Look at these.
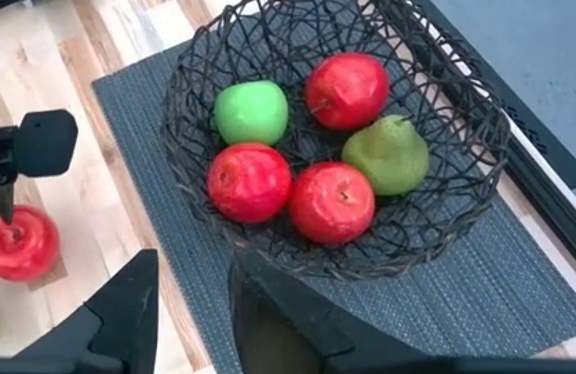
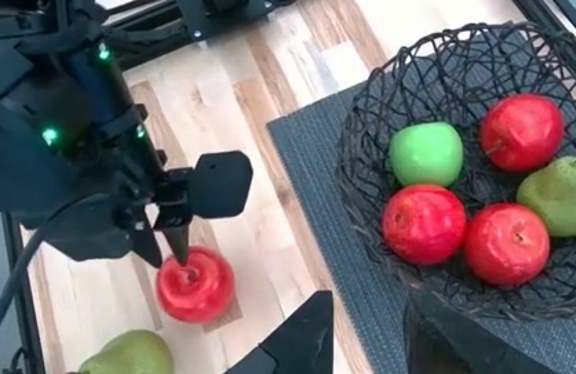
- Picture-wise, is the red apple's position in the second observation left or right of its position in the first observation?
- Right.
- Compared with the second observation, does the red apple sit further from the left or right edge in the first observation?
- Right.
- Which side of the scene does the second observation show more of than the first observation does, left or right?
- Left.
